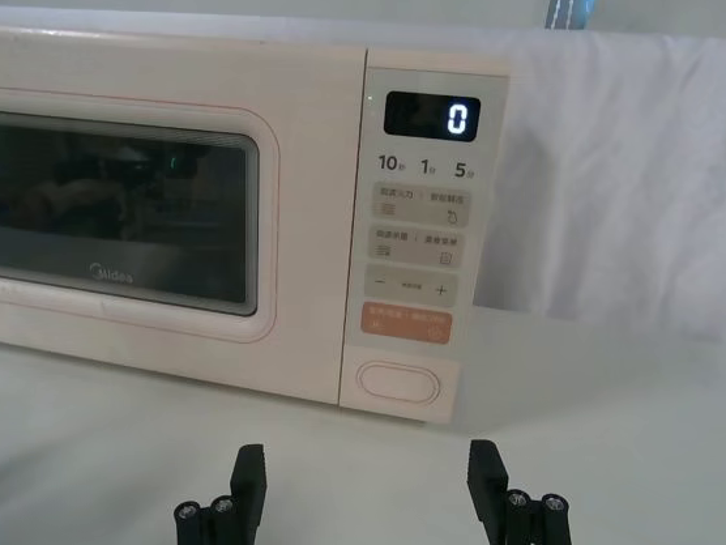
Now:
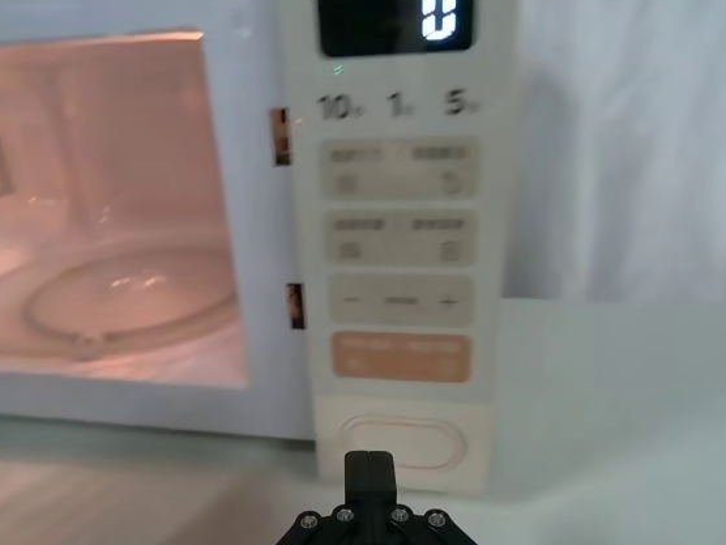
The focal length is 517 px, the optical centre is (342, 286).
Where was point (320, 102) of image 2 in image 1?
[380, 158]
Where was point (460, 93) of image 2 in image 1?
[463, 165]
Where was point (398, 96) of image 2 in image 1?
[427, 161]
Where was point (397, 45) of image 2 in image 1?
[430, 133]
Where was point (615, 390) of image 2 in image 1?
[552, 378]
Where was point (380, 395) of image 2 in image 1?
[389, 347]
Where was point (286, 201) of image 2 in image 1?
[347, 215]
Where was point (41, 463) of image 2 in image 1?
[134, 377]
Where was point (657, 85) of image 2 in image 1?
[617, 156]
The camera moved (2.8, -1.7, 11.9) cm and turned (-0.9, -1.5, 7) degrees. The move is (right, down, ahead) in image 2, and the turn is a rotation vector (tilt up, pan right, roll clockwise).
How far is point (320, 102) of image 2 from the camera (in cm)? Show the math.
Match in image 1: (380, 158)
Lens distortion: small
Without the rotation = (380, 158) rotated by (0.9, 1.5, -7) degrees = (377, 145)
Shift in x = 377 - 320 = 57 px
Pixels from centre = 377 - 342 = 35 px
Depth = (focal length · move right - pixels from centre · move ahead) / shift = (517 · 2.8 - 35 · 11.9) / 57 = (1447.6 - 416.5) / 57 = 1031.1 / 57 = 18.1 cm
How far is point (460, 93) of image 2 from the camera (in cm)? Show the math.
Match in image 1: (463, 165)
Lens distortion: small
Without the rotation = (463, 165) rotated by (0.9, 1.5, -7) degrees = (461, 141)
Shift in y = 141 - 93 = 48 px
Pixels from centre = 141 - 286 = -145 px
Depth = (focal length · move down - pixels from centre · move ahead) / shift = (517 · (-1.7) - (-145) · 11.9) / 48 = (-878.9 - (-1725.5)) / 48 = 846.6 / 48 = 17.6 cm
